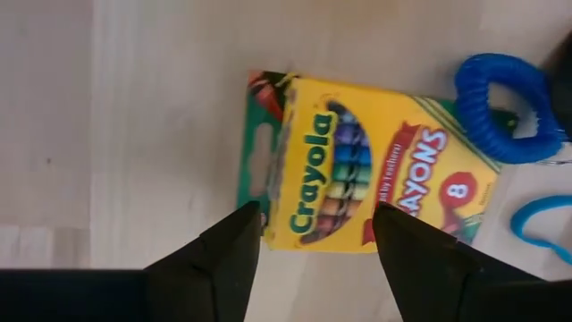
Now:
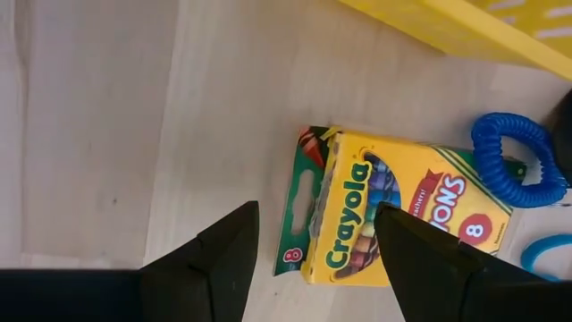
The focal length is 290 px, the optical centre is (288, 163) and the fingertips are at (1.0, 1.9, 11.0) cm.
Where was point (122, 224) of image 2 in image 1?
[61, 187]
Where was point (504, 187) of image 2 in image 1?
[492, 141]
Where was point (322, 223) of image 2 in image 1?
[282, 183]
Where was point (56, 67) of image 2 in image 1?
out of view
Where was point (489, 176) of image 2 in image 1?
[474, 129]
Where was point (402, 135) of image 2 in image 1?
[373, 81]
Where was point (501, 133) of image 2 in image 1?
[490, 79]
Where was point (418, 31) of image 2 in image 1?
out of view
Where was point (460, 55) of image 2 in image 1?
out of view
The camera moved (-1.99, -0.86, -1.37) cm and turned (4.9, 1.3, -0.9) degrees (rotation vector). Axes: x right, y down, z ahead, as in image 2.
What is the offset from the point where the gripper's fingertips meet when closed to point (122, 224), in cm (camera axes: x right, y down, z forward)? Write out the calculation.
Same point in image 1: (61, 187)
Lens distortion: small
Without the rotation = (61, 187) rotated by (-4.9, -1.3, 0.9) degrees = (47, 209)
Shift in x = 47 - 122 = -75 px
Pixels from centre = 47 - 288 = -241 px
Depth = (focal length * move right - pixels from centre * move ahead) / shift = (290 * (-1.99) - (-241) * (-1.37)) / (-75) = (-577.1 - 330.17) / (-75) = -907.27 / (-75) = 12.1 cm
Right of the camera = (x - centre x) * depth / focal length = (122 - 288) * 12.1 / 290 = -6.9 cm
Down from the camera = (y - centre y) * depth / focal length = (224 - 163) * 12.1 / 290 = 2.5 cm
Offset = (right, down, depth) - fingertips = (-6.9, 2.5, 12.1) - (1.0, 1.9, 11.0) = (-7.9, 0.6, 1.1) cm
Between the fingers? no
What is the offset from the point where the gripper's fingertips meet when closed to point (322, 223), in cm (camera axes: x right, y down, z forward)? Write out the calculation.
Same point in image 1: (282, 183)
Lens distortion: small
Without the rotation = (282, 183) rotated by (-4.9, -1.3, 0.9) degrees = (275, 208)
Shift in x = 275 - 322 = -47 px
Pixels from centre = 275 - 288 = -13 px
Depth = (focal length * move right - pixels from centre * move ahead) / shift = (290 * (-1.99) - (-13) * (-1.37)) / (-47) = (-577.1 - 17.81) / (-47) = -594.91 / (-47) = 12.7 cm
Right of the camera = (x - centre x) * depth / focal length = (322 - 288) * 12.7 / 290 = 1.5 cm
Down from the camera = (y - centre y) * depth / focal length = (223 - 163) * 12.7 / 290 = 2.6 cm
Offset = (right, down, depth) - fingertips = (1.5, 2.6, 12.7) - (1.0, 1.9, 11.0) = (0.5, 0.7, 1.7) cm
Between the fingers? maybe
